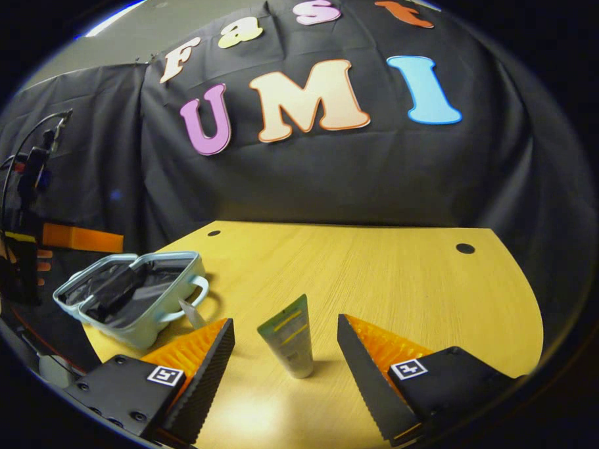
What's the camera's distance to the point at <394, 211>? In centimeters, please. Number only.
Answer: 64.8
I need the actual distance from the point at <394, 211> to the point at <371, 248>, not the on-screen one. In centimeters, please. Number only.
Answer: 19.8
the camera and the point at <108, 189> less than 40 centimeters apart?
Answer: No
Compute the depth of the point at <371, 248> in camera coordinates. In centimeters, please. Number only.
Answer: 54.6
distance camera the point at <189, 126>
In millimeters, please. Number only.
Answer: 779
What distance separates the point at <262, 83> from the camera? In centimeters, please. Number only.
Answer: 62.0
